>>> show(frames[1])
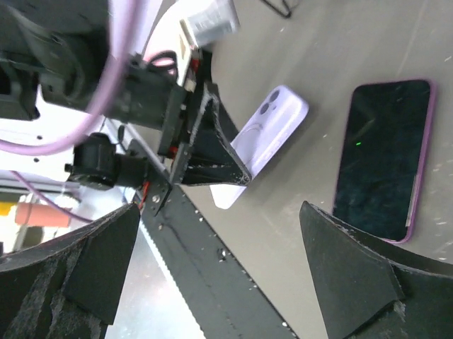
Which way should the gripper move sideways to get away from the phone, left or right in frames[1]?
left
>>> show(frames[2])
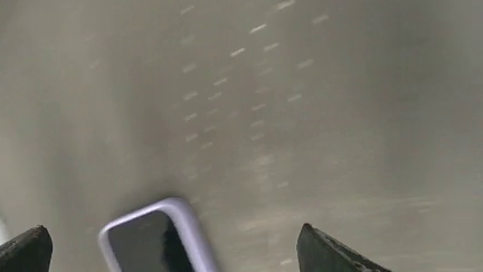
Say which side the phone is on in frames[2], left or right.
left
